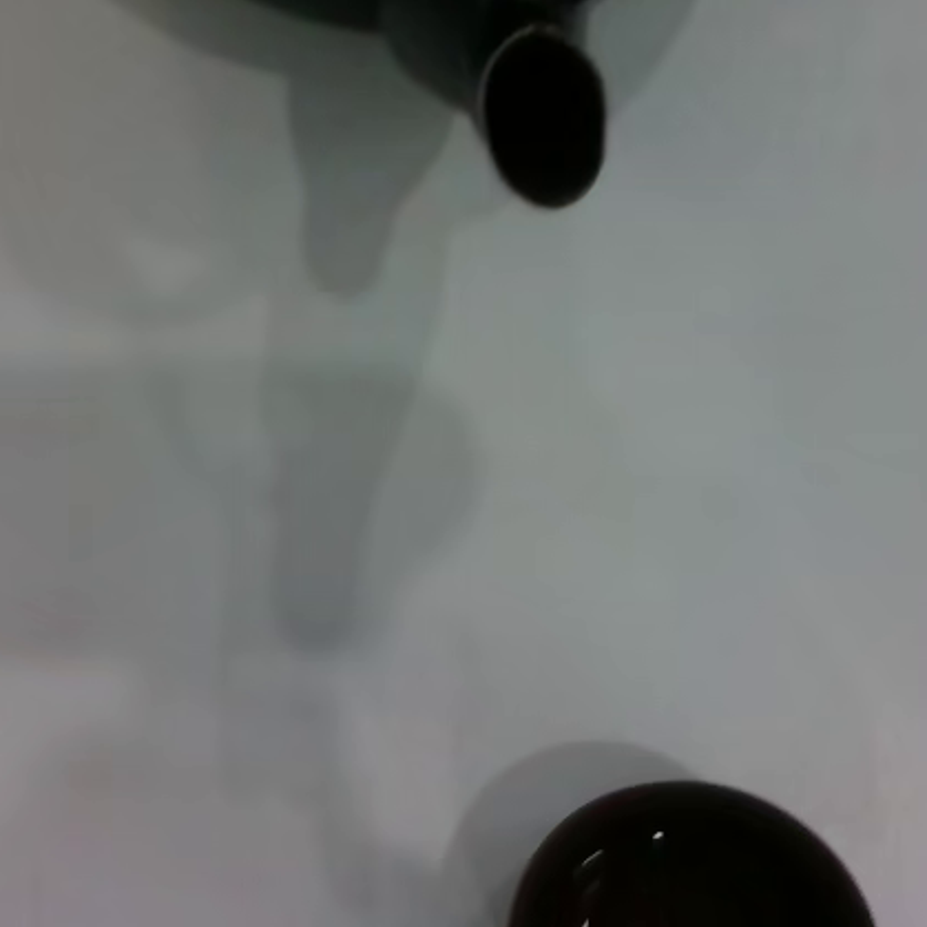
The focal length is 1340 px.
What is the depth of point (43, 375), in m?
0.220
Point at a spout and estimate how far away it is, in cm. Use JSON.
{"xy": [543, 100], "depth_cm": 14.1}
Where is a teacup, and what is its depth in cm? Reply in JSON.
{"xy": [684, 872], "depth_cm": 19.3}
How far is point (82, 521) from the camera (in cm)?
21.6
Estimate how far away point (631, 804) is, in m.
0.195
